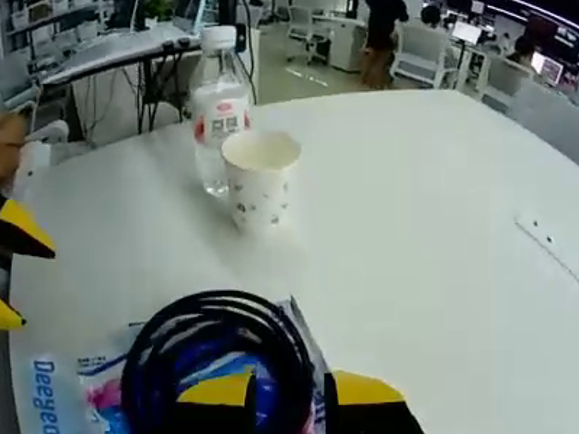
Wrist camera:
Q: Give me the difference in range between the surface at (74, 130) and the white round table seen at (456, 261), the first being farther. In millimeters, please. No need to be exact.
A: Around 1186 mm, I think.
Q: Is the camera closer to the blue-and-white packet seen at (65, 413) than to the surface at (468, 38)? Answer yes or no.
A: Yes
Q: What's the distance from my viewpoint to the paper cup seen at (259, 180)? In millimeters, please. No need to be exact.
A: Looks like 233 mm.
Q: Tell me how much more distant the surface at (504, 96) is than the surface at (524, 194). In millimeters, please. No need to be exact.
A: The gap is 1495 mm.
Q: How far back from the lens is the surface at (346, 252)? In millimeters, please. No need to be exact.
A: Approximately 275 mm.
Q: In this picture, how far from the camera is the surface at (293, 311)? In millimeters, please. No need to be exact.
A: Estimated at 203 mm.
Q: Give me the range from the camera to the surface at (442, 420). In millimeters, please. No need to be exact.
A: About 156 mm.
